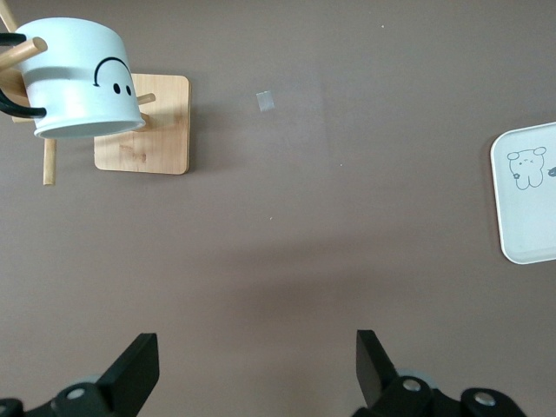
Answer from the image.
What's the sideways correction so the jaws line up with the black handle at column 33, row 112, in inches? -> Taken left-right from the claw, the black handle at column 33, row 112 is located 7.6 inches left.
With respect to the gripper, is the cup at column 80, row 89 located on the left or on the right? -> Measured against the claw, the cup at column 80, row 89 lies left.
wrist view, fingers at the black handle at column 33, row 112, up or down? -> In the camera picture, the jaws need to travel toward the black handle at column 33, row 112 by going up.
Moving forward 3 inches along where it's aimed, does the hand stay short of the cup at column 80, row 89? -> yes
